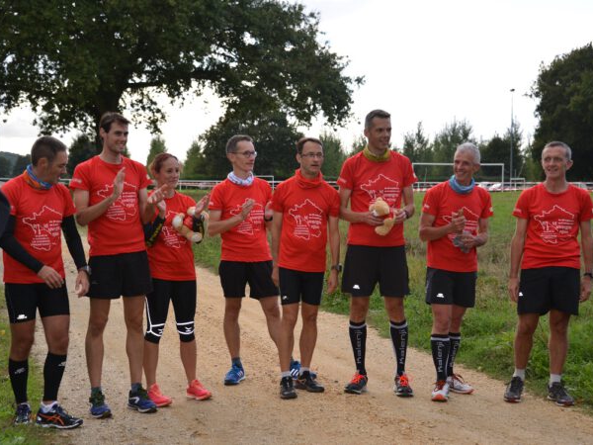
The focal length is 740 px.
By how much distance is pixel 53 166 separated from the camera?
598 centimetres

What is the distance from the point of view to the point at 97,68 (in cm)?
2544

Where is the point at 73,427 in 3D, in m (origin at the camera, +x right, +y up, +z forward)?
(-1.79, -1.64, 5.95)

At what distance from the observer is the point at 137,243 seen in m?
6.50

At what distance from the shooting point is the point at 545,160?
23.1ft

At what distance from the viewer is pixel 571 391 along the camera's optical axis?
7177 millimetres

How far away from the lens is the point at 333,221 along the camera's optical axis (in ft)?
24.3

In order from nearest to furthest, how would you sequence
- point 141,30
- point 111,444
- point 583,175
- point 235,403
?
point 111,444, point 235,403, point 141,30, point 583,175

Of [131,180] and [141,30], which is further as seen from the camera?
[141,30]

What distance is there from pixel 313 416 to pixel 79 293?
2.22 meters

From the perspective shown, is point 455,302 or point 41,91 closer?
point 455,302

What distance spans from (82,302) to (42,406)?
7512mm

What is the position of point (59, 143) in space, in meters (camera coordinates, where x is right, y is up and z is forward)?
(-1.92, 0.64, 6.03)

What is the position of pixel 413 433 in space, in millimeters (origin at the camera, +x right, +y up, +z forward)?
(929, -1673, 5878)

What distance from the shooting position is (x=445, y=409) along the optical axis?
21.7 ft

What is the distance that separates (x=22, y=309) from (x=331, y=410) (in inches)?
108

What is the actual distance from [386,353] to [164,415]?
357 centimetres

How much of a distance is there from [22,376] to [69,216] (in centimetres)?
136

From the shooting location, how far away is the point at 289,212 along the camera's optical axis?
7364 millimetres

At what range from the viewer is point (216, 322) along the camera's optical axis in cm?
1119

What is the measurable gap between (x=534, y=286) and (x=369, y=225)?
165cm

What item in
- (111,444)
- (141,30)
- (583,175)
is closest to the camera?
(111,444)

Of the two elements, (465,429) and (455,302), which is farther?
(455,302)
